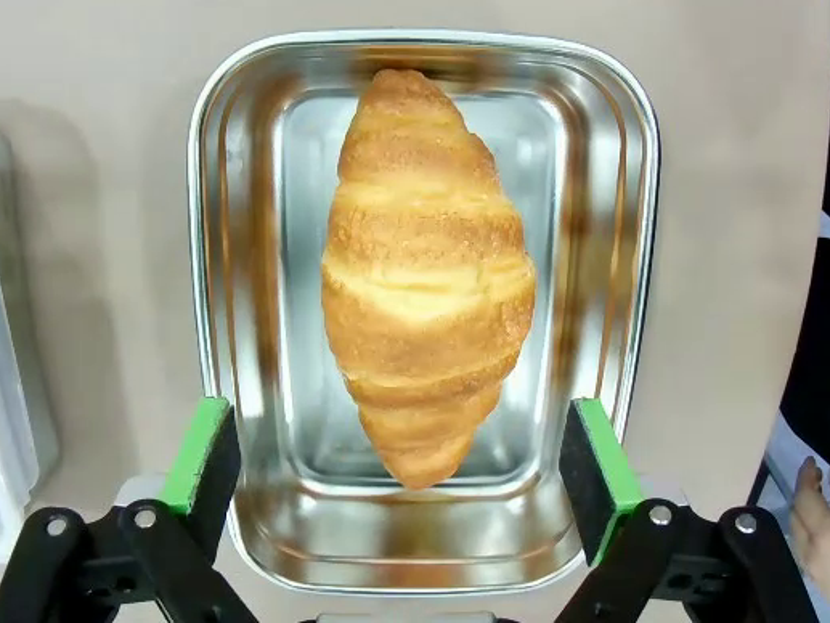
Input: What's the distance to the golden croissant from the camera position (centimetres)?
Output: 16.0cm
Input: Across, is the golden croissant bigger than 4cm?
Output: yes
Input: Please tell me the depth of the open steel airtight container as seen from the camera. I need it in centimetres.
Output: 17.1cm
